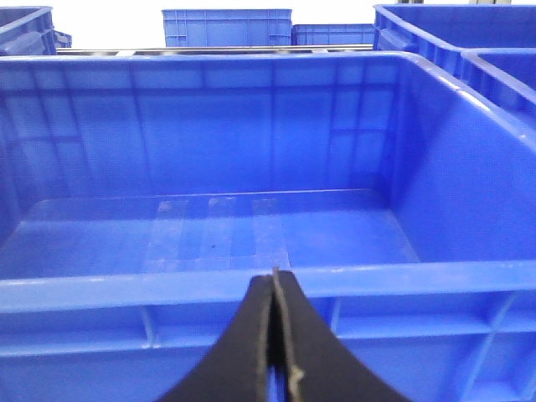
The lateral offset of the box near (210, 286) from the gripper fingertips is 2.2 cm to the left.
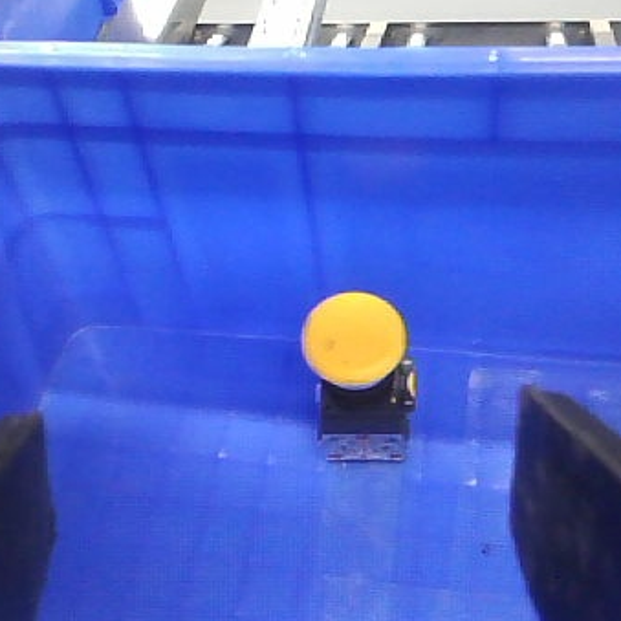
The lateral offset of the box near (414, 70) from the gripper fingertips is 4.7 cm to the right.
